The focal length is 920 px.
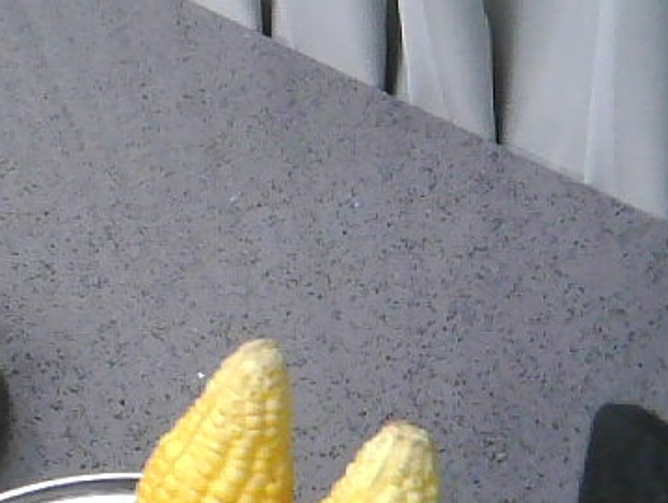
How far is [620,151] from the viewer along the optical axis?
1.624 ft

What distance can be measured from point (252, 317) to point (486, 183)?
0.162 meters

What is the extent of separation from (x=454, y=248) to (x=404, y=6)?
14.7cm

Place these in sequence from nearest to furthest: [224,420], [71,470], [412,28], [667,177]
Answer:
[224,420] → [71,470] → [667,177] → [412,28]

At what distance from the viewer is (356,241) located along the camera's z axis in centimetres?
53.3

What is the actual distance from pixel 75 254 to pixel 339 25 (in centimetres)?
23.4

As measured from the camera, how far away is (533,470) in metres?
0.417

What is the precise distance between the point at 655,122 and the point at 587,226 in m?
0.074

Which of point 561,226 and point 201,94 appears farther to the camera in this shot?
point 201,94

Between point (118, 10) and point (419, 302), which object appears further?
point (118, 10)

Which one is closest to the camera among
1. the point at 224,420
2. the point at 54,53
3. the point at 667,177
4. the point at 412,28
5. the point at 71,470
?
the point at 224,420

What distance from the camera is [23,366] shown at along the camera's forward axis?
502 millimetres

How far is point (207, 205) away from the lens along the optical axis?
0.573 meters

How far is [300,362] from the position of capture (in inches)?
18.86

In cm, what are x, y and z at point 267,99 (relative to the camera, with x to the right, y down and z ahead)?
(-4.7, -10.7, 64.0)

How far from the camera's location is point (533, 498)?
0.407m

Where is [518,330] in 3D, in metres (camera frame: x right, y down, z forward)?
(0.093, 0.040, 0.476)

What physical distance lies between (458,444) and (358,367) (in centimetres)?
6.7

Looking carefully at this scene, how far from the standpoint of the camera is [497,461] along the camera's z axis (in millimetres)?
422

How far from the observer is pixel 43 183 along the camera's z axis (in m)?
0.614

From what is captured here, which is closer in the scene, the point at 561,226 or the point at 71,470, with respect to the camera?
the point at 71,470

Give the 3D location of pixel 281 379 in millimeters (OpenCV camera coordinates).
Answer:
(-13, 31, 223)

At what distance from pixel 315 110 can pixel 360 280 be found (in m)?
0.160
